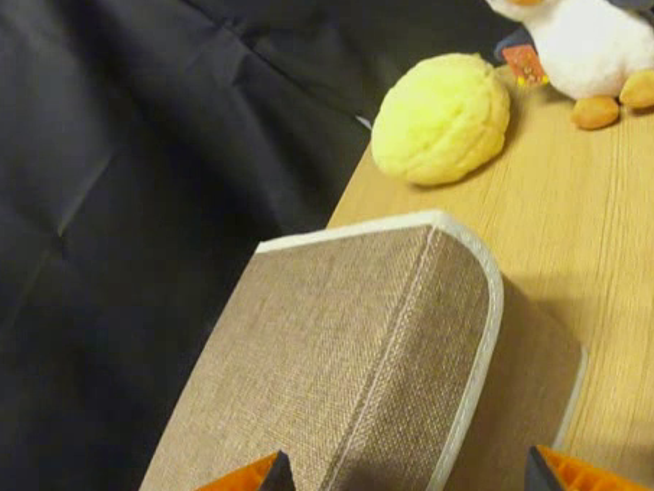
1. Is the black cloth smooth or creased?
Creased
2. Out of the yellow bun-shaped toy seen at column 441, row 119 and the brown fabric storage box seen at column 342, row 364, which one is the farther away?
the yellow bun-shaped toy
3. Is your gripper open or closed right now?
My gripper is open, with its two orange-and-black fingers apart.
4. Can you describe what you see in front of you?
A brown woven-fabric box with pale trim sits on a light wooden table, with a round yellow object and a white plush toy with orange feet behind it, and black cloth to the left.
